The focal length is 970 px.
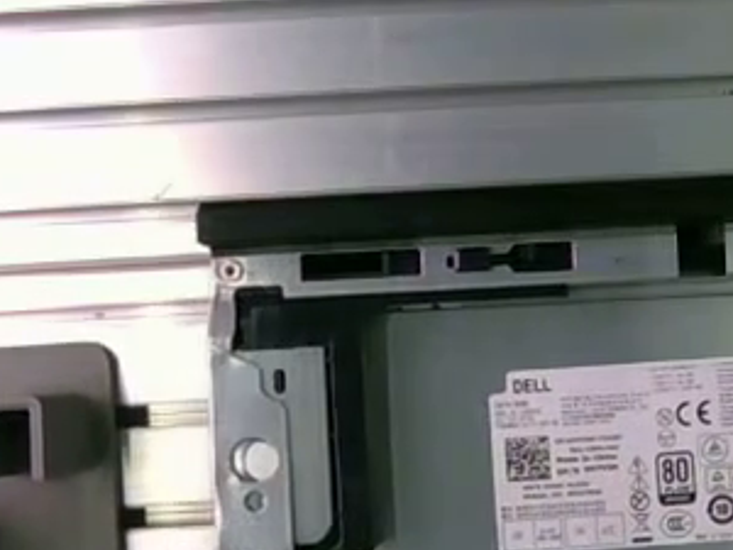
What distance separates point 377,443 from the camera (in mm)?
221

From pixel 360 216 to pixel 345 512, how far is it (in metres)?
0.065

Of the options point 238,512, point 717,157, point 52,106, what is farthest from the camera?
point 52,106

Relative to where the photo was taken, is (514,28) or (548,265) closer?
(548,265)

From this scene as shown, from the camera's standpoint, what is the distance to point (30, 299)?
39.9 centimetres

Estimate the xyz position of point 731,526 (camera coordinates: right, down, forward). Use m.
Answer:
(0.084, 0.058, 0.212)

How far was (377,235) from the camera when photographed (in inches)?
8.54

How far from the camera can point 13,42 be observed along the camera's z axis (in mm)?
410

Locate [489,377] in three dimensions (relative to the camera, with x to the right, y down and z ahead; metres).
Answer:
(0.029, 0.024, 0.221)

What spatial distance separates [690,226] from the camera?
211 millimetres

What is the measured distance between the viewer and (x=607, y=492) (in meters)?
0.216

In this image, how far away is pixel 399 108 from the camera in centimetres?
39.0

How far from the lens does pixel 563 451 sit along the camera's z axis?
0.218 metres

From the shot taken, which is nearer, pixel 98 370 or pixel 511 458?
pixel 511 458

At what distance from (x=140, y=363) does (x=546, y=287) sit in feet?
0.721

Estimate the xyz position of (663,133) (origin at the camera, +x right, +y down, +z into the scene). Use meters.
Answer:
(0.118, -0.057, 0.378)

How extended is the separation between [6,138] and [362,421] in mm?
252

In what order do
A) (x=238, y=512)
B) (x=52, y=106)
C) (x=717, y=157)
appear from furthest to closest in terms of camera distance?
(x=52, y=106) > (x=717, y=157) > (x=238, y=512)

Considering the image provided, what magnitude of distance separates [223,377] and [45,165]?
221 mm

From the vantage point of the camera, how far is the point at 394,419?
0.731ft

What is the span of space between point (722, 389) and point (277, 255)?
106 mm

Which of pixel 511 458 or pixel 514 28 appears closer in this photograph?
pixel 511 458

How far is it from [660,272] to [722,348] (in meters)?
0.025
